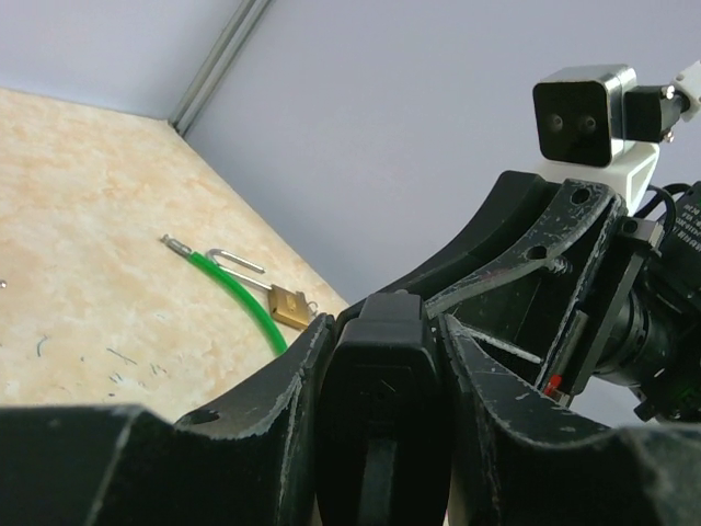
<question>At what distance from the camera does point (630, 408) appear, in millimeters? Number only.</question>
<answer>636</answer>
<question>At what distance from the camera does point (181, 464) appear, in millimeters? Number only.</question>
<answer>46</answer>
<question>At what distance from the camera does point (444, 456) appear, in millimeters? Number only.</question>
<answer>105</answer>
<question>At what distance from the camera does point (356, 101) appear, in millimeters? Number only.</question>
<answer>742</answer>
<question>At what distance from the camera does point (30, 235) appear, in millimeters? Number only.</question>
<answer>412</answer>
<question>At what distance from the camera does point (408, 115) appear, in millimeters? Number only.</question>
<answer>712</answer>
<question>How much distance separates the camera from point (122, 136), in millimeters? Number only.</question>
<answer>645</answer>
